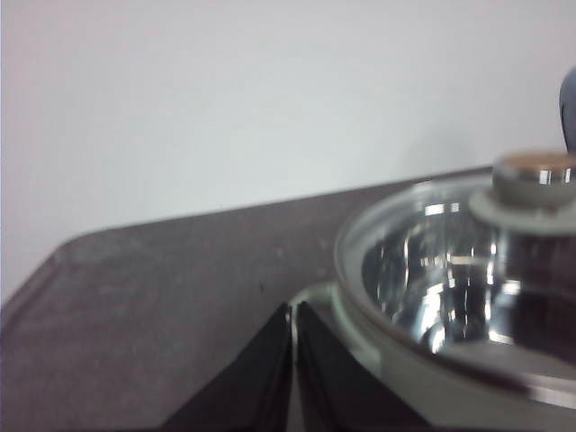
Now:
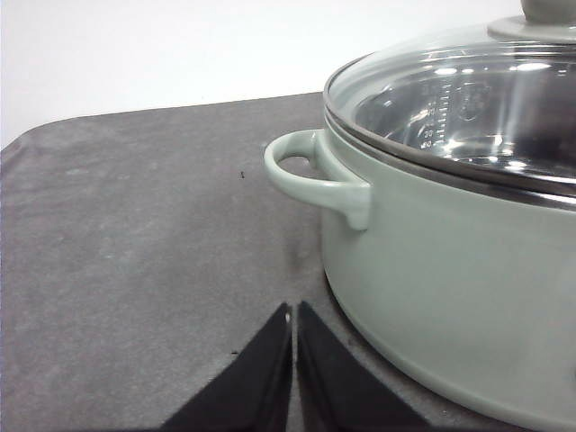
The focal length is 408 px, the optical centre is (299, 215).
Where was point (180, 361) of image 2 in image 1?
out of view
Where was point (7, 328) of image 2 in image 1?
out of view
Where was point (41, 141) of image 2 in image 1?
[75, 257]
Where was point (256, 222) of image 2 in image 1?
hidden
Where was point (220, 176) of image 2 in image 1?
[241, 290]
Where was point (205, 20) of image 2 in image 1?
[223, 140]
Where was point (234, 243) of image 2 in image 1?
hidden
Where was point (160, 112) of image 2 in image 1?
[182, 220]
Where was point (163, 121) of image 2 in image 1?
[185, 229]
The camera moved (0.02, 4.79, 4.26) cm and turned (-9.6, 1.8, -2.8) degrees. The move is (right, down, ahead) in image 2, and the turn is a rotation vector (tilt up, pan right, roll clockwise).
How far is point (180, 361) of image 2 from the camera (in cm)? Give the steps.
Same point in image 1: out of view, so can't triangulate
Depth ≈ 25.9 cm
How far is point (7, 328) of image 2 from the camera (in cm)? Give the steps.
Same point in image 1: out of view, so can't triangulate
Depth ≈ 29.4 cm
